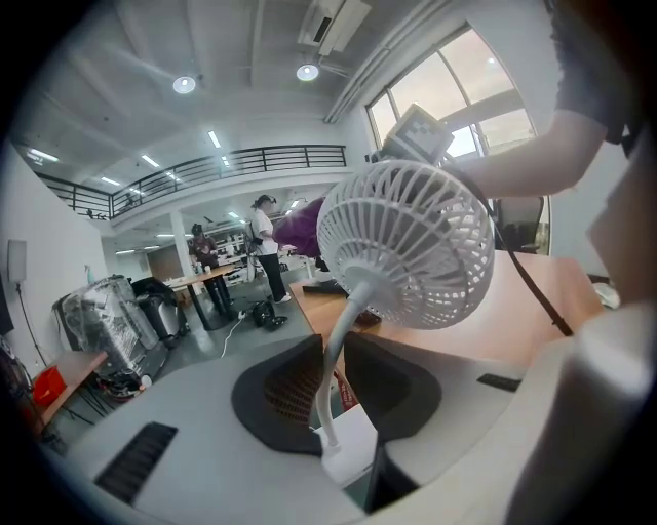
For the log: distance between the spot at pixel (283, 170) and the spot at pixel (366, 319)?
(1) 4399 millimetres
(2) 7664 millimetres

1

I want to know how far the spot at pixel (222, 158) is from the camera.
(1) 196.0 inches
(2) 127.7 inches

2

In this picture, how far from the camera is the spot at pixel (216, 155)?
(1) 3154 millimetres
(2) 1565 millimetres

1

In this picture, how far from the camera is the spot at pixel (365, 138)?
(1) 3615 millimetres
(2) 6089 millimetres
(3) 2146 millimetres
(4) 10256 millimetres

1

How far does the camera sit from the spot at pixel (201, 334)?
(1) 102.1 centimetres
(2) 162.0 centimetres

2

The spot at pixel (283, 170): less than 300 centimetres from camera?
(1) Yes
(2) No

2

